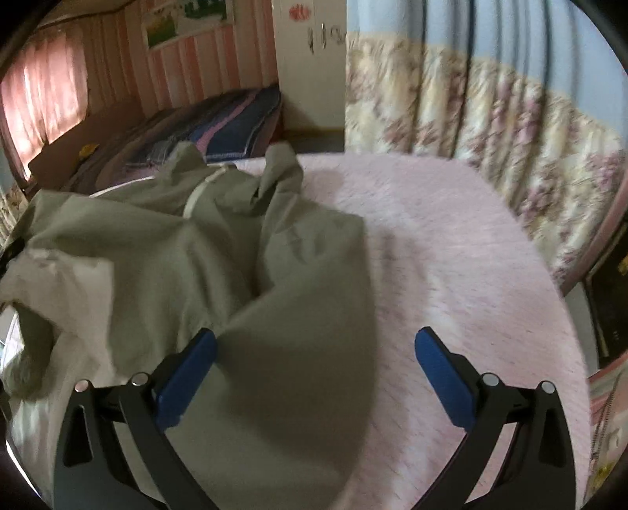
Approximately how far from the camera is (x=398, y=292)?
21.4 centimetres

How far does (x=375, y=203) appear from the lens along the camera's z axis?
30.7 centimetres

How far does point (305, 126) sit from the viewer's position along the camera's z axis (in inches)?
89.10

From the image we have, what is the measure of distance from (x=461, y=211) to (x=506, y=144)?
284 millimetres

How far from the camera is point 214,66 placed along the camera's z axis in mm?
2077

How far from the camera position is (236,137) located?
1.12 m

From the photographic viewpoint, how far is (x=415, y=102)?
1.160 feet

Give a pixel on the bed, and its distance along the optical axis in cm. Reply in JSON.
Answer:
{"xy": [451, 255], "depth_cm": 24.1}

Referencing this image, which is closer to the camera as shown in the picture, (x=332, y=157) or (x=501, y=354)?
(x=501, y=354)

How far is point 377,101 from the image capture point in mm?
371

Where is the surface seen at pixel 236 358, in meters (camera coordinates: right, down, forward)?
(-0.045, 0.058, 0.125)

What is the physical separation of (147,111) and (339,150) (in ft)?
9.42

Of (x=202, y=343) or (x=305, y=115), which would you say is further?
(x=305, y=115)

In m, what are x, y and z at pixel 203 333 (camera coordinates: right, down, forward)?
(-0.053, 0.036, 0.102)

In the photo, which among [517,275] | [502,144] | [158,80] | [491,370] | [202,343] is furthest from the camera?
[158,80]

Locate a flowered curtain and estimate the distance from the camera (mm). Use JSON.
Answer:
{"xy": [490, 118], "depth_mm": 326}

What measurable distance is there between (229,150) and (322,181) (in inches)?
38.19

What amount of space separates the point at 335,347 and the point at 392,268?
117 millimetres

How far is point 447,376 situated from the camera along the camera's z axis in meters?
0.07
